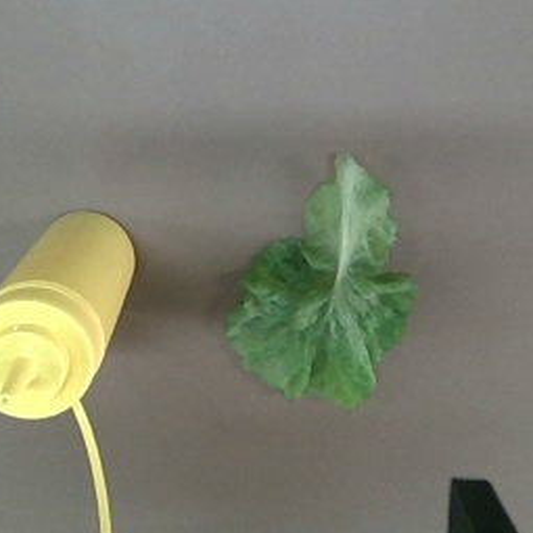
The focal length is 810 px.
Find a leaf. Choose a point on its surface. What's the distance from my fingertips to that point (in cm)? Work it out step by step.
Where the fingertips would meet: at (219, 496), depth ≈ 16.4 cm
Leaf: at (320, 314), depth ≈ 53.4 cm
Forward = object depth − fingertip depth = 53.4 − 16.4 = 37.0 cm
Right of the fingertips ≈ 4.3 cm
Down from the fingertips ≈ 1.5 cm
Straight-line distance = √(forward² + right² + down²) = √(37.0² + 4.3² + 1.5²) = 37.3 cm
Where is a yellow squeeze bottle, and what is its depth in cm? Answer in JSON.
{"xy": [38, 343], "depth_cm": 37.2}
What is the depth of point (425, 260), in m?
0.544
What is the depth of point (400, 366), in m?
0.562
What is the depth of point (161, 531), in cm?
59.0
